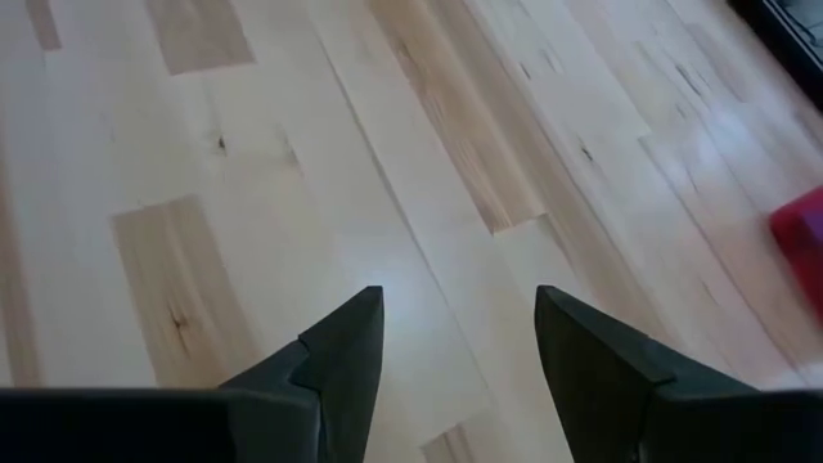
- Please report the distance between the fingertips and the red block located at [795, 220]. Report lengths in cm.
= 32.6
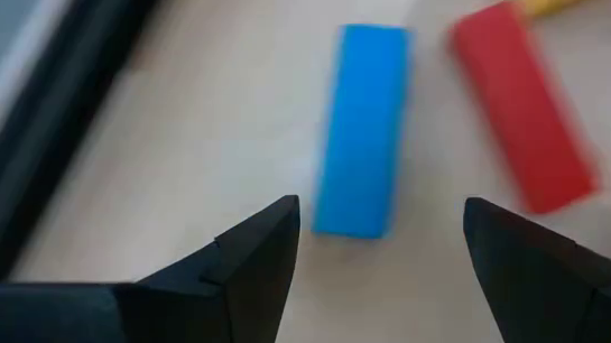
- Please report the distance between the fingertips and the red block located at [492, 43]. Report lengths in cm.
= 7.3
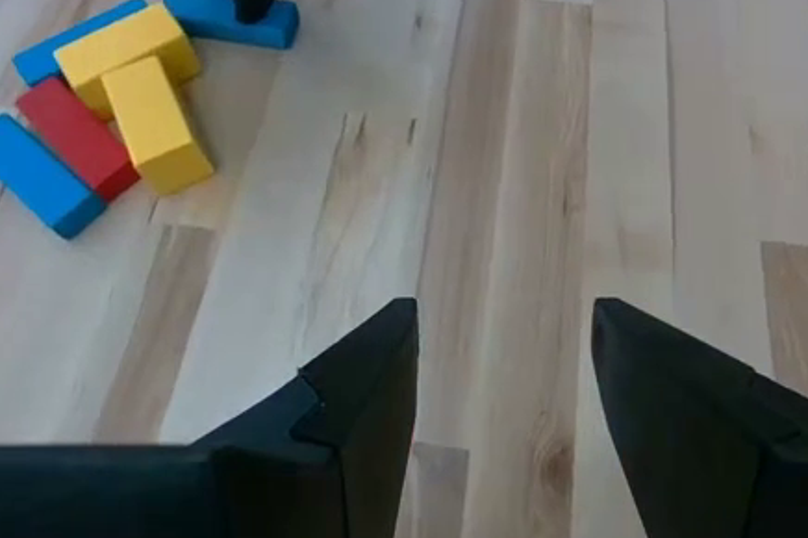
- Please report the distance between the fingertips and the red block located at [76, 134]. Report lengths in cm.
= 28.6
